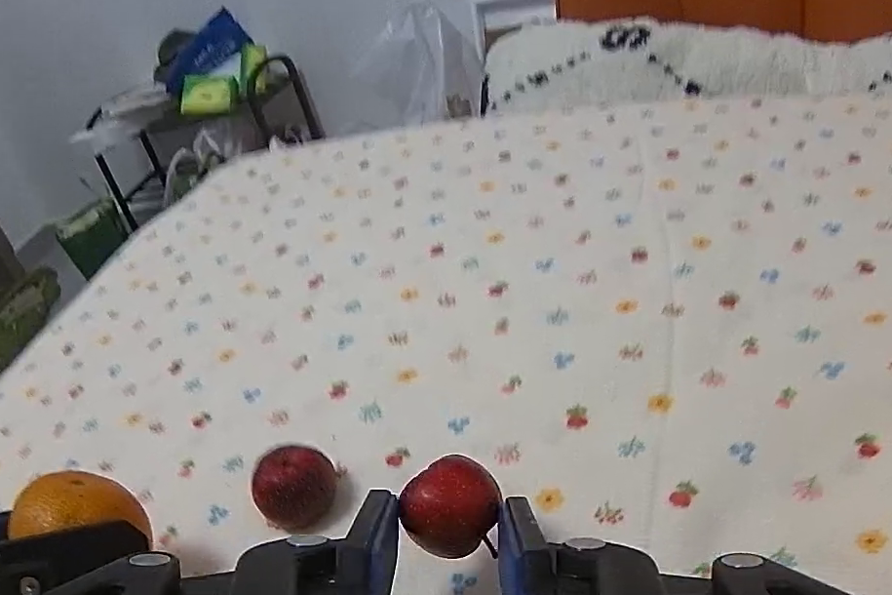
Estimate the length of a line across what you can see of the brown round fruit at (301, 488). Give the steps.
True span: about 2.6 cm
Endpoints: (251, 479), (335, 495)
Apparent span = sqrt((335 - 251)^2 + (495 - 479)^2) = 86 px
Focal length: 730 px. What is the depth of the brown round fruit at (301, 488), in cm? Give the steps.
Depth = focal length * true span / apparent span = 730 * 2.6 / 86 = 22.1 cm
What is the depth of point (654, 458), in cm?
19.9
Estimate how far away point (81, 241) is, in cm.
189.8
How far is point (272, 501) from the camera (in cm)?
20.7
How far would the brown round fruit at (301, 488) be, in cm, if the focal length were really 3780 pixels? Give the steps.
Depth = focal length * true span / apparent span = 3780 * 2.6 / 86 = 114.3 cm
